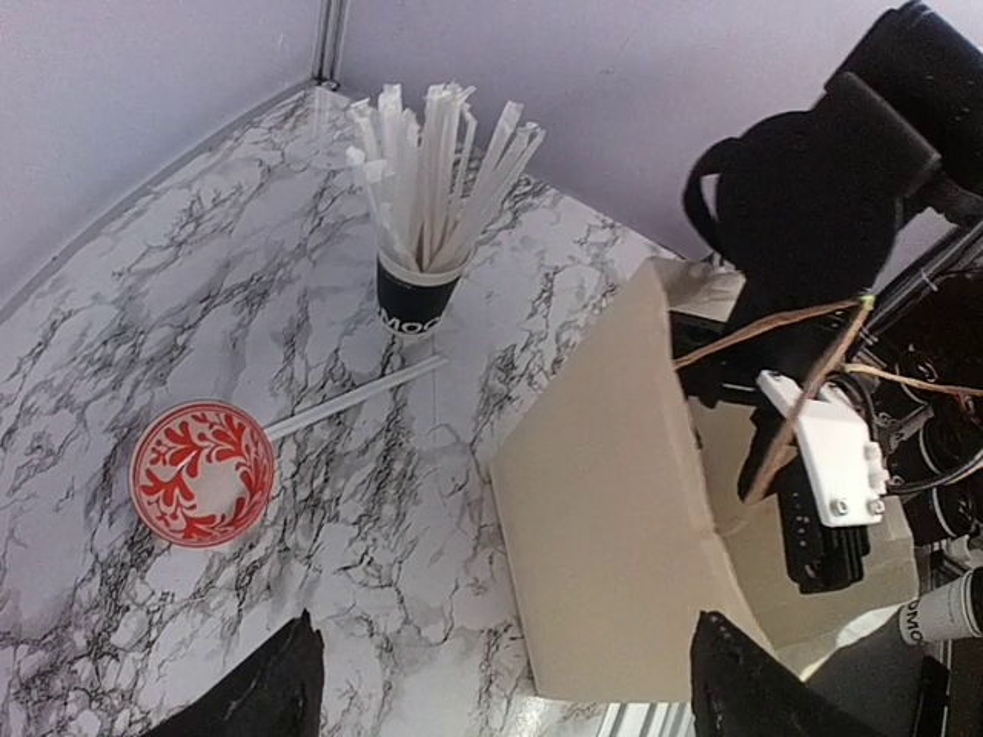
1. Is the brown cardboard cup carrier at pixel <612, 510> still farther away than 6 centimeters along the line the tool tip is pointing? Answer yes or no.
Yes.
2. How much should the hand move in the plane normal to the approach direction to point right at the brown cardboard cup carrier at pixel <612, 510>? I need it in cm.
5.6 centimeters right, then 8.3 centimeters down.
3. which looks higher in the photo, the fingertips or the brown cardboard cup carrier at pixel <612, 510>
The brown cardboard cup carrier at pixel <612, 510>.
